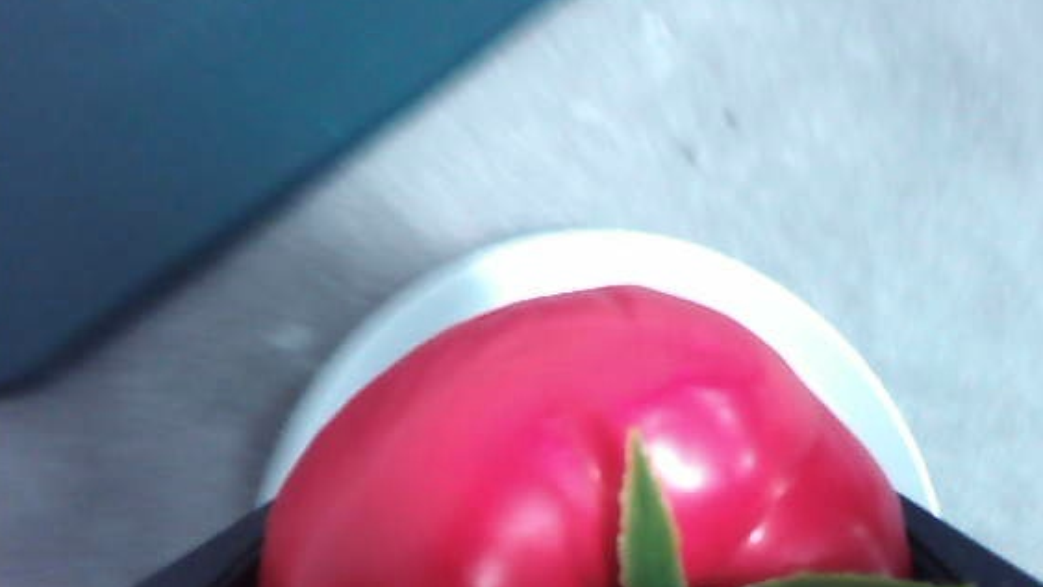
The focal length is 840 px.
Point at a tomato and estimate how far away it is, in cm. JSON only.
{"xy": [443, 539], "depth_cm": 8.4}
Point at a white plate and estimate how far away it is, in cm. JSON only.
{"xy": [545, 263], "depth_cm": 26.6}
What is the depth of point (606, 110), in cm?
30.9
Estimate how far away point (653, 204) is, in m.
0.296
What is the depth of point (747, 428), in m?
0.094
